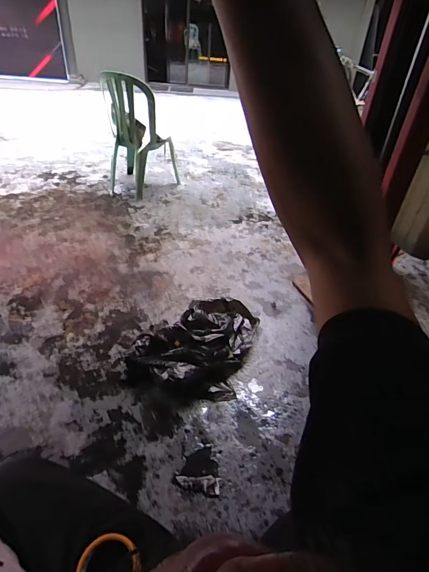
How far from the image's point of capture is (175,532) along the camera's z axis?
1009mm

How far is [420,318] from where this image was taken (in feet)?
5.615

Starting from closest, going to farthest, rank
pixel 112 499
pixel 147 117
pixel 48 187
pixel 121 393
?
pixel 112 499 < pixel 121 393 < pixel 147 117 < pixel 48 187

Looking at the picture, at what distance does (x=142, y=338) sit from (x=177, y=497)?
567 mm

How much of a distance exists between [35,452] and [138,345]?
47.9 cm

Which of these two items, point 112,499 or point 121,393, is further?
point 121,393

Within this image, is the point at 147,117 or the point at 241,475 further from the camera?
the point at 147,117

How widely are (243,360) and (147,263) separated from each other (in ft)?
2.653

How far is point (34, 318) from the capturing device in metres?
1.601

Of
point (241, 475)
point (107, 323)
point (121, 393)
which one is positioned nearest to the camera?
point (241, 475)

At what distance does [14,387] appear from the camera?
132.7cm

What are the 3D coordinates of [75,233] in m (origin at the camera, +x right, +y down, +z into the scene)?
(-0.830, -0.315, 2.127)

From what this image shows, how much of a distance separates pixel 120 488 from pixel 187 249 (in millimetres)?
1312

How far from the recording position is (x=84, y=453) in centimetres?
115.2

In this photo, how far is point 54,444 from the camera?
1.173 meters

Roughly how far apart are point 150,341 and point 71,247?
3.109 ft

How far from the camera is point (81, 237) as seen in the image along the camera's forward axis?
2104mm

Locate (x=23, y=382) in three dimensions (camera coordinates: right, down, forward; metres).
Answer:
(-0.722, 0.365, 1.347)

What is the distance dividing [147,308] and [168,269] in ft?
1.134

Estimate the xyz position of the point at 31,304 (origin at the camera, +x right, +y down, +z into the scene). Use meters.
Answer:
(-0.856, 0.088, 1.661)

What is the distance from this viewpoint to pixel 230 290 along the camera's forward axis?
1.831 m

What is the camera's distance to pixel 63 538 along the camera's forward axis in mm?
572
